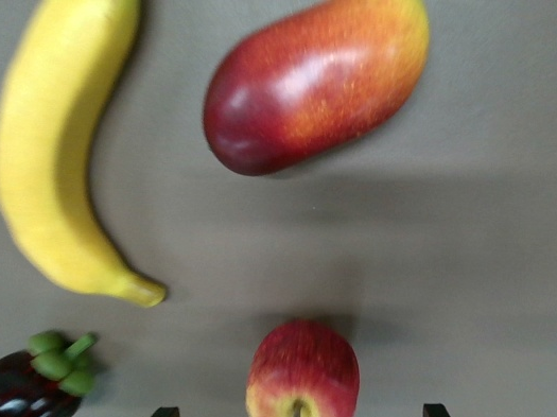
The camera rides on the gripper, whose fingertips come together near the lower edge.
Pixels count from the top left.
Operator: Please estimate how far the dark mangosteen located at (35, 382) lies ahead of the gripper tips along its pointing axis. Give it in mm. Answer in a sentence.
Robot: Along the gripper's pointing direction, the dark mangosteen located at (35, 382) lies ahead of the fingertips by 96 mm.
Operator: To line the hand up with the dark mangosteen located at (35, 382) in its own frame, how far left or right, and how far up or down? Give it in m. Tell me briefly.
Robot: Move 0.179 m to the left and 0.026 m down.
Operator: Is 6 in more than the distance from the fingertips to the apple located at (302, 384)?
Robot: Yep
